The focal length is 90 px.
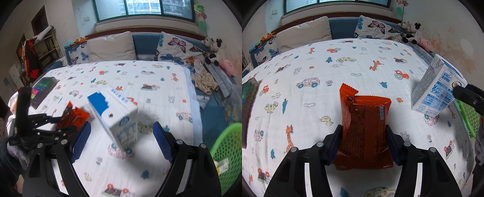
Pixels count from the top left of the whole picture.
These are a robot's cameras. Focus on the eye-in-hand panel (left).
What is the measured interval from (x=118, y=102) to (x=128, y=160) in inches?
4.68

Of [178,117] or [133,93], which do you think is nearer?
[178,117]

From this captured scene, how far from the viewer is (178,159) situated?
49mm

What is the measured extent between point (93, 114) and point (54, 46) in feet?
6.961

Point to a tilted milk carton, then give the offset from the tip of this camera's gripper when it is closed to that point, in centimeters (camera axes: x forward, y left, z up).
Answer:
(119, 118), offset (-3.5, 0.3, 1.5)

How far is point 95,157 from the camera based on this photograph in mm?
157

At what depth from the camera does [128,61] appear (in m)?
0.434

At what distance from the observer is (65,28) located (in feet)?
3.637

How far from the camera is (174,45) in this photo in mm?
743

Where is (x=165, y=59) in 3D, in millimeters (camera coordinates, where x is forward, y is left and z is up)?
(835, -459, 395)

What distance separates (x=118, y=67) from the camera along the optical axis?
1.332 ft

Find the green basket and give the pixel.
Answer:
[227, 151]

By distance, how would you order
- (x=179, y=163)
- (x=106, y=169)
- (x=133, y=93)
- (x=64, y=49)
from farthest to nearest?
(x=64, y=49) > (x=133, y=93) > (x=106, y=169) > (x=179, y=163)

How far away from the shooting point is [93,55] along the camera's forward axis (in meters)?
1.052

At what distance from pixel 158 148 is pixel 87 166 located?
0.148 meters

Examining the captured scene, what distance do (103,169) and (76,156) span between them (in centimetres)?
10.9

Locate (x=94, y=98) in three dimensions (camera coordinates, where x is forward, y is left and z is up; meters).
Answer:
(0.123, 0.037, 0.000)

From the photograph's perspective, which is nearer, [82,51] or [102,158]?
[102,158]

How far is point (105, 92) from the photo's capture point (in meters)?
0.128
